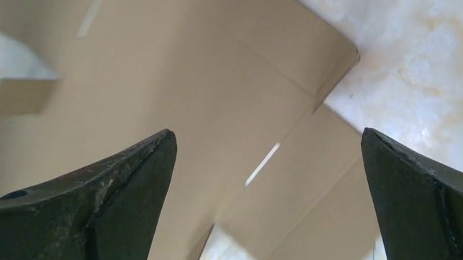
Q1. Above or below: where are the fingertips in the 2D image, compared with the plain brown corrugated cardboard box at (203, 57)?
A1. below

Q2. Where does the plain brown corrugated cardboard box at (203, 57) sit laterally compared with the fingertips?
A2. 7.0 centimeters left

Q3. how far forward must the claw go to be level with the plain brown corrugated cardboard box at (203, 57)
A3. 15.1 centimeters

